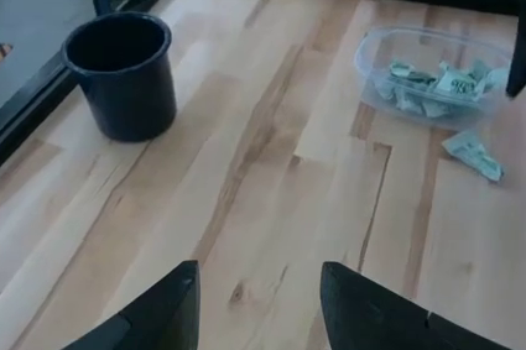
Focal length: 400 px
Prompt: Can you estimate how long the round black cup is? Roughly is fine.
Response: 13 centimeters.

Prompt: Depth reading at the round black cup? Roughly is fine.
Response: 42 centimeters.

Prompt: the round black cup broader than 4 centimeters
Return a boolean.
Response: True

